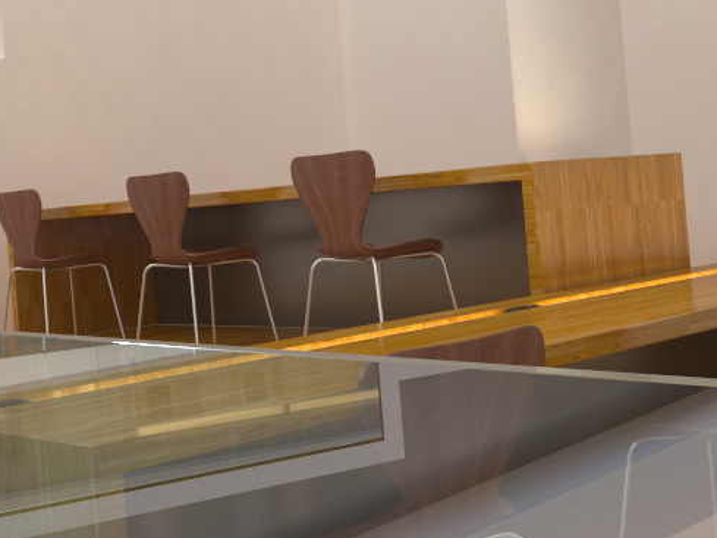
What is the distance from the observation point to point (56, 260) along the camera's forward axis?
5.57m

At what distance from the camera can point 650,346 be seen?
398 centimetres

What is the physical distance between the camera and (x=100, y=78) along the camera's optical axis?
6956 millimetres

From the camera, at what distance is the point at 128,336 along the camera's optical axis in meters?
6.07

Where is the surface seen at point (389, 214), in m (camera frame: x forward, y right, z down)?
(5.25, 0.13, -0.22)

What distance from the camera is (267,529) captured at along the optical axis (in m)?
1.38

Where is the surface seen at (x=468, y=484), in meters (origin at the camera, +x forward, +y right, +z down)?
(1.12, 0.09, 0.18)

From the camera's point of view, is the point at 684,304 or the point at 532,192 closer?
the point at 684,304

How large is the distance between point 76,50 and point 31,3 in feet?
1.09

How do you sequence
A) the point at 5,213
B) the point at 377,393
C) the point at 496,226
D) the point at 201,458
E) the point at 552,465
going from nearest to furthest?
1. the point at 552,465
2. the point at 377,393
3. the point at 201,458
4. the point at 496,226
5. the point at 5,213

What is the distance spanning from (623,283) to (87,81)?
3.94 metres

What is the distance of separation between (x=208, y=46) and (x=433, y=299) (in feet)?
9.60

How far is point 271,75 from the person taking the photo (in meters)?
7.71

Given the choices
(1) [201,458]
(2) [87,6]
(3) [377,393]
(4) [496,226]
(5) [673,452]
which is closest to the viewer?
(5) [673,452]

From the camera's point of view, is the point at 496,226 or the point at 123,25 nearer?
the point at 496,226

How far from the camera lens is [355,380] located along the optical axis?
124cm

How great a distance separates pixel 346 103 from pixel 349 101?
31 millimetres

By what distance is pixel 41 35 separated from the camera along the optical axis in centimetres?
673

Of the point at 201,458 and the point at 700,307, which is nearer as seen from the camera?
the point at 201,458

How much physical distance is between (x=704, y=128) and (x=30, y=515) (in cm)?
490

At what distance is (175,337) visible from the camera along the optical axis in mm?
5801

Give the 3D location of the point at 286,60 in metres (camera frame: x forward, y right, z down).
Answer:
(7.79, -0.43, -1.25)

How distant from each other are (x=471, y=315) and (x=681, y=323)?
62 centimetres
